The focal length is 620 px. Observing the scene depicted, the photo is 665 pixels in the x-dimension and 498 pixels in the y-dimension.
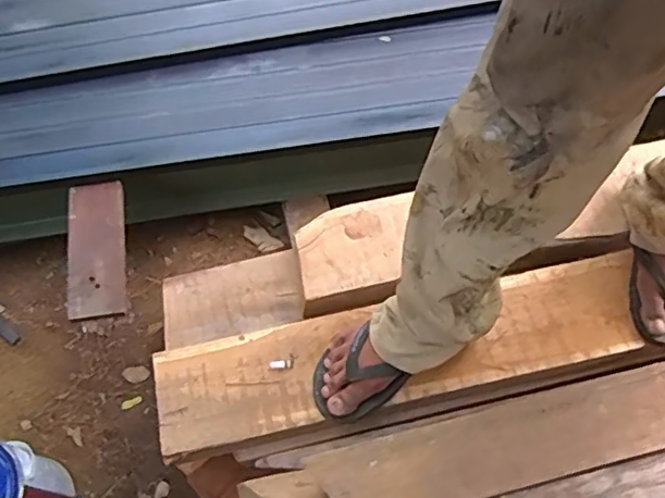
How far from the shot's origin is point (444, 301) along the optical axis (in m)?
0.740

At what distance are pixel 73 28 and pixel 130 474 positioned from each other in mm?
822

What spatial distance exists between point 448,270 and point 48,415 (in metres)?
0.810

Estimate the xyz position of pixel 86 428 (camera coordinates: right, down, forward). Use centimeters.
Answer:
(-44.2, 32.4, 109.8)

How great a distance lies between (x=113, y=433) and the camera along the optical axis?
1097mm

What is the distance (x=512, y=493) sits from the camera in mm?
738

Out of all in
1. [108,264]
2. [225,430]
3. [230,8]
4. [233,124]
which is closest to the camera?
[225,430]

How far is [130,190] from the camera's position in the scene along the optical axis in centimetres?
108.2

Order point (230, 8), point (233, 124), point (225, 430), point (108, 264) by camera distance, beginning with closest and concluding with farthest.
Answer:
1. point (225, 430)
2. point (108, 264)
3. point (233, 124)
4. point (230, 8)

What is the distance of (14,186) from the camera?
3.368 ft

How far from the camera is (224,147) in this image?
107.8cm

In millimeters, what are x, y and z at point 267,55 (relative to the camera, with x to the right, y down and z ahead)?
(-123, -363, 1159)

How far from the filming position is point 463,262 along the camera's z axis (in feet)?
2.300

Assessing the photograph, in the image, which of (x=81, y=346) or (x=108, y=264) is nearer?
(x=108, y=264)

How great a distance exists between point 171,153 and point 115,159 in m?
0.093

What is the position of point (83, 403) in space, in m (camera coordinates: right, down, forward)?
(-0.457, 0.284, 1.120)

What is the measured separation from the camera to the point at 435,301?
742 mm

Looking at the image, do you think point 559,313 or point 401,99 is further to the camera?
point 401,99

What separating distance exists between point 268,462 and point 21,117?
726 mm

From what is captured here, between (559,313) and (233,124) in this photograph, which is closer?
(559,313)

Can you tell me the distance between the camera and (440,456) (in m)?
0.729

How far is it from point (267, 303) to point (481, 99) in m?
0.504

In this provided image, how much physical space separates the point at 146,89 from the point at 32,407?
61.7 cm
